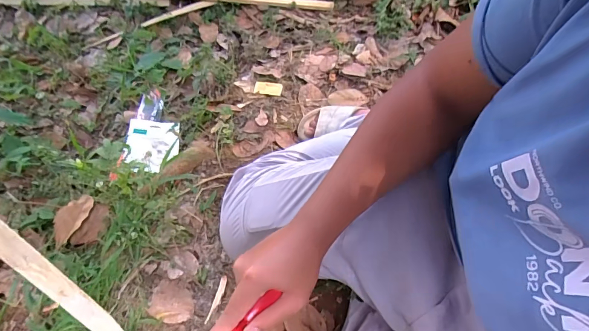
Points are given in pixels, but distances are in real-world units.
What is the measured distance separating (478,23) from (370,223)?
26.4 centimetres

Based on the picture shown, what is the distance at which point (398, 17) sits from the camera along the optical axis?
104.0cm

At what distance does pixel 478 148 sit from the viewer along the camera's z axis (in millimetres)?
329

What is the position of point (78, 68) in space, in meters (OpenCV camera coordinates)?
(-0.738, -0.332, 1.231)

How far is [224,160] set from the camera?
36.82 inches

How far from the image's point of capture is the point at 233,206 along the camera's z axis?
0.61m

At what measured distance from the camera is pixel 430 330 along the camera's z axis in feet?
1.36

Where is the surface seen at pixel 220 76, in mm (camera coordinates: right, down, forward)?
(-236, -284, 1145)

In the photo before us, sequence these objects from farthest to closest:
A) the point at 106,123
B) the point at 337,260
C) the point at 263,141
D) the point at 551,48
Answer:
1. the point at 106,123
2. the point at 263,141
3. the point at 337,260
4. the point at 551,48

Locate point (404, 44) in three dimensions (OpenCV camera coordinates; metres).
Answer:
(0.335, -0.370, 1.097)

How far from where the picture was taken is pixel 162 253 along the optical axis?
0.69 m

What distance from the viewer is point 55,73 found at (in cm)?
125.5

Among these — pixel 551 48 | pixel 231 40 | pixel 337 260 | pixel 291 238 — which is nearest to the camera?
pixel 551 48

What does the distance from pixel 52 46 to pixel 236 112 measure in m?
0.84

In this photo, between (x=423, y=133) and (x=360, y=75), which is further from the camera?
(x=360, y=75)

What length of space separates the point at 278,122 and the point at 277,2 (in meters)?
0.64

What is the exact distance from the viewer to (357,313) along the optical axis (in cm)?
61.1

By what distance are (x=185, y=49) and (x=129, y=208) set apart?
75.1cm

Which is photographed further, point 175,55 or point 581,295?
point 175,55

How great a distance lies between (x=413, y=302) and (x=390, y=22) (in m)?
0.87

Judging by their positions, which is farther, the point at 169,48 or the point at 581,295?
the point at 169,48

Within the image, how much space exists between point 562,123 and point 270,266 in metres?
0.29

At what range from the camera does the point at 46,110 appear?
112.8cm
